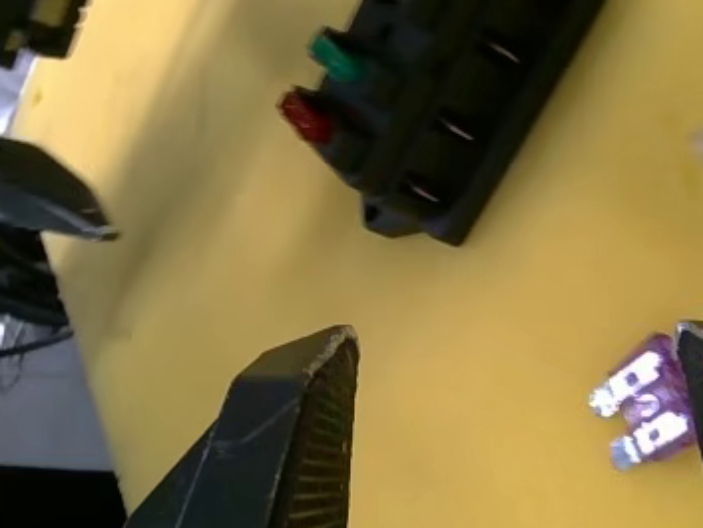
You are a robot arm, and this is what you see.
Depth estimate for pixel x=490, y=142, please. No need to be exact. about 16 centimeters
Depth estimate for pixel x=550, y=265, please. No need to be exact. about 15 centimeters
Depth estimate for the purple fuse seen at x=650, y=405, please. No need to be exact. about 12 centimeters
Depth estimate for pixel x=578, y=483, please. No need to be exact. about 13 centimeters
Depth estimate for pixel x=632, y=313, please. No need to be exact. about 13 centimeters
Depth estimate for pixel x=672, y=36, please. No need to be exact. about 14 centimeters
